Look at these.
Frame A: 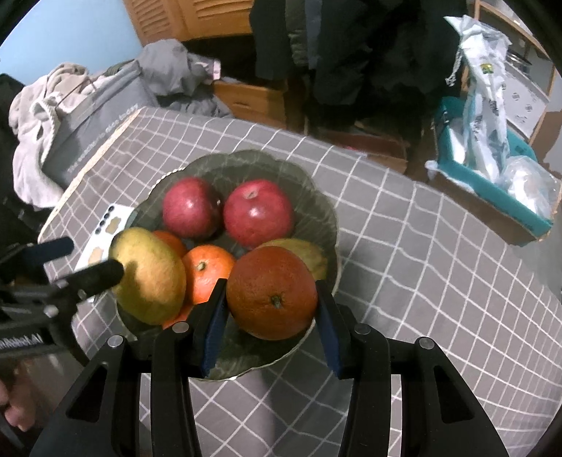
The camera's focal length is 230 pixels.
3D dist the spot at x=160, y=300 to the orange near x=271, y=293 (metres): 0.11
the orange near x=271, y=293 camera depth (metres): 0.09
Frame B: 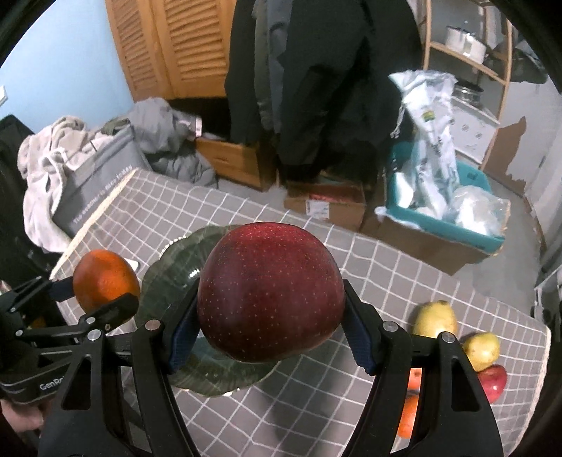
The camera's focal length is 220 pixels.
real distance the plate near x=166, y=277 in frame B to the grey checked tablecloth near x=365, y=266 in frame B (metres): 0.30
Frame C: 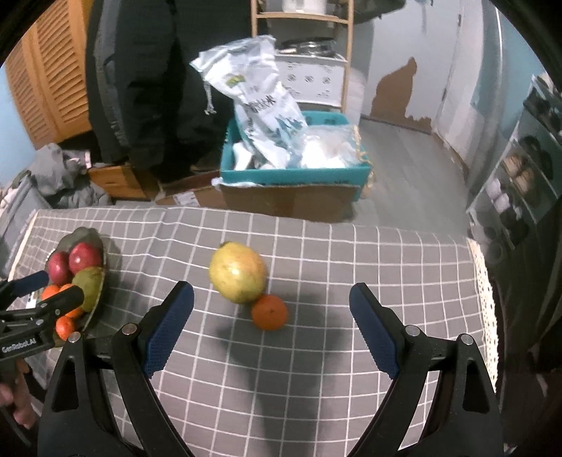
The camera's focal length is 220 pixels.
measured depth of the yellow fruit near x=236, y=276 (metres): 0.24
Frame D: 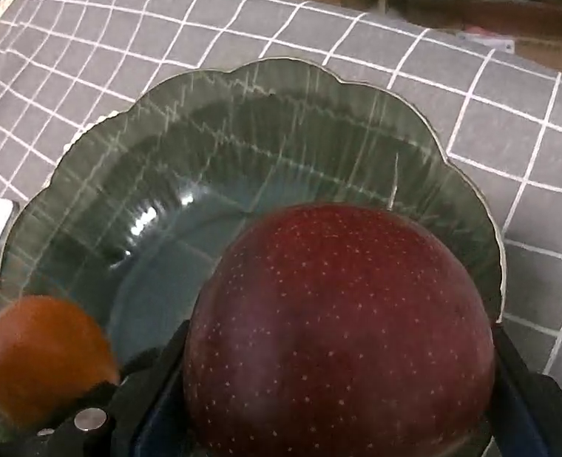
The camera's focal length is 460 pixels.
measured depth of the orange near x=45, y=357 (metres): 0.16
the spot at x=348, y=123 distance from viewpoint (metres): 0.19
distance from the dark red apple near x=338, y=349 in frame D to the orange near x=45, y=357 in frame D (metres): 0.14
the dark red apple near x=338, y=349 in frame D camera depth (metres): 0.07
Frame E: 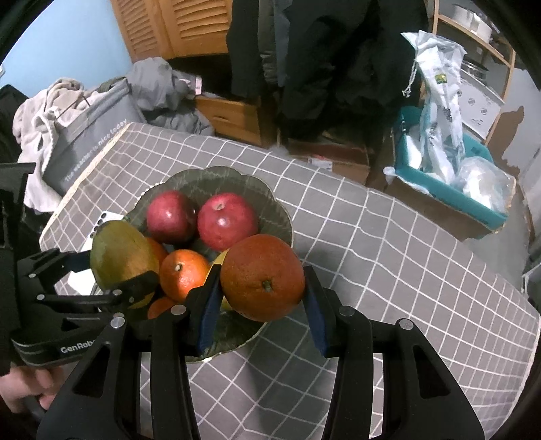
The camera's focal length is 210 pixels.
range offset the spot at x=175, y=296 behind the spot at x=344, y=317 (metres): 0.13
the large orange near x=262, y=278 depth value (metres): 0.09
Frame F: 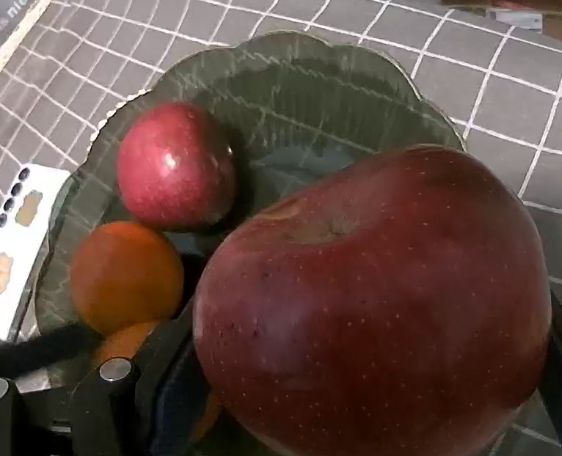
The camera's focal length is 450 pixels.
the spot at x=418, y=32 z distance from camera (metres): 0.24
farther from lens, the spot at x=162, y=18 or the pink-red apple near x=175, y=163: spot at x=162, y=18
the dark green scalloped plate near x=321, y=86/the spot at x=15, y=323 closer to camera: dark green scalloped plate near x=321, y=86
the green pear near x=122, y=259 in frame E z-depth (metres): 0.14
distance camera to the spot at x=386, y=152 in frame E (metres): 0.44
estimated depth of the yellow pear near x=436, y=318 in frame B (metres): 0.19
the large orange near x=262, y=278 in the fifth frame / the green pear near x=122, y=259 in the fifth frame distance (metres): 0.12
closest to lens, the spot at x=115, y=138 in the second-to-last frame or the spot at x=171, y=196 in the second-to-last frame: spot at x=171, y=196 in the second-to-last frame
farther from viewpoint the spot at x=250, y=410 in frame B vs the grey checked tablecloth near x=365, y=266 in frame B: grey checked tablecloth near x=365, y=266 in frame B
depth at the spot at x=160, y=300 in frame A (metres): 0.14
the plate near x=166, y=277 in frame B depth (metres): 0.31
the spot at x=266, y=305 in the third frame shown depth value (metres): 0.24
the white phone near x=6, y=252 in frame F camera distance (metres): 0.31
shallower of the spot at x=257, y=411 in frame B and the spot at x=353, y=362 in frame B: spot at x=257, y=411 in frame B
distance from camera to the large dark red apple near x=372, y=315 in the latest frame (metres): 0.06
